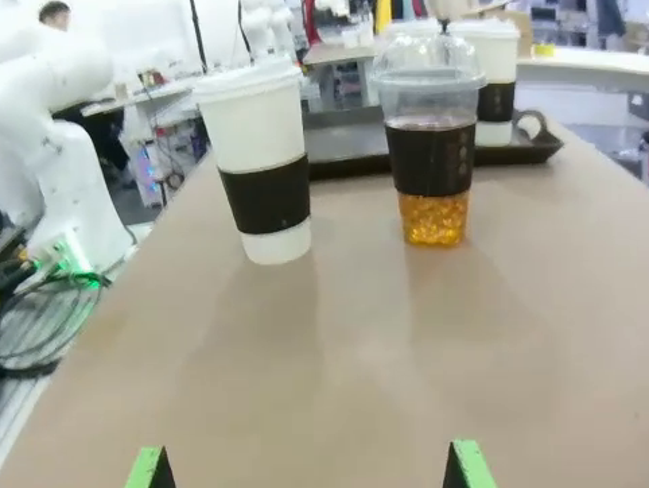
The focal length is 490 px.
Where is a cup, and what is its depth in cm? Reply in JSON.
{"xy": [252, 103], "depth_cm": 33.0}
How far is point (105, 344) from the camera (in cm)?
35.8
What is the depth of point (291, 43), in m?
2.61
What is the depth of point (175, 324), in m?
0.37
